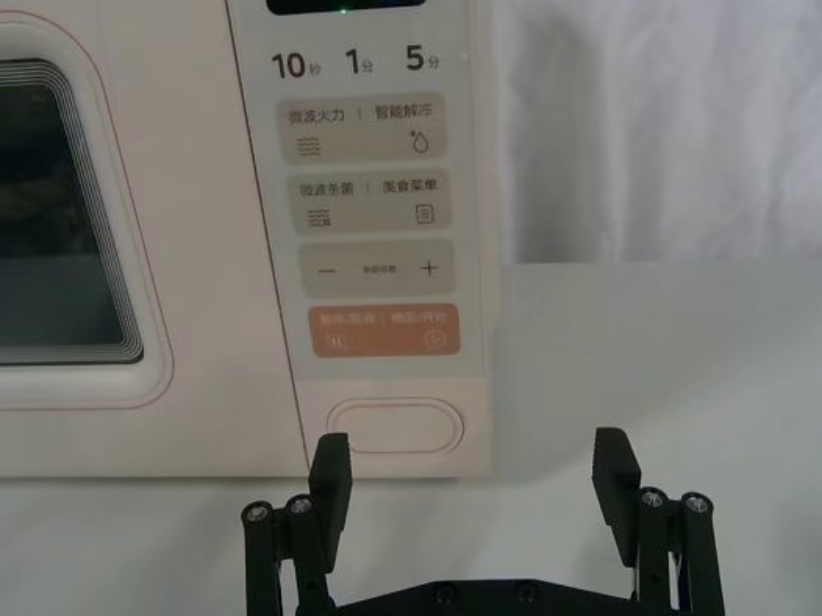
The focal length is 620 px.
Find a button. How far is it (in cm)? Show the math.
Pixel: (407, 424)
Opposite edges: (328, 426), (463, 426)
Size in the image = 463 - 328 = 135 px
Physical size ≈ 5.7 cm
Distance = focal length * physical size / size in the image = 620 * 5.7 / 135 = 26.2 cm
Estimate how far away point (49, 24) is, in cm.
20.6
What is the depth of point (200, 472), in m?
0.279
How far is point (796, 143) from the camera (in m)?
0.532
